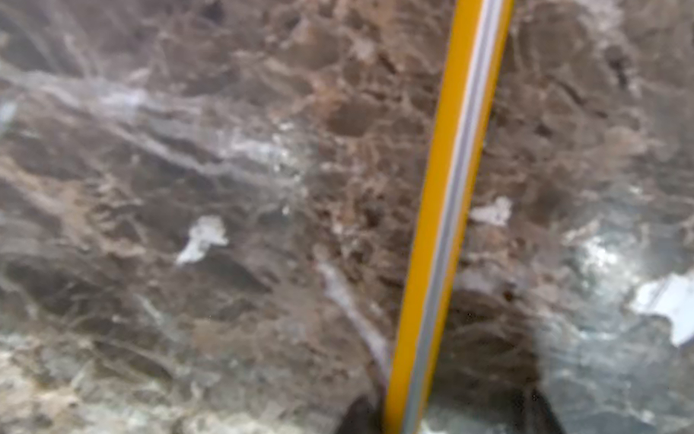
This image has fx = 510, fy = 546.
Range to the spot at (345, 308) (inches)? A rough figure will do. roughly 3 in
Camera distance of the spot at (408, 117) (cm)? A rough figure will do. roughly 7 cm
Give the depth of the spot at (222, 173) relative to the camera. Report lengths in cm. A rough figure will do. roughly 8 cm
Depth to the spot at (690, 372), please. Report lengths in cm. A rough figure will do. roughly 8 cm
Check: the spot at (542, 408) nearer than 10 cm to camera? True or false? true
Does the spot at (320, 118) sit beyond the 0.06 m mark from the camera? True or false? true
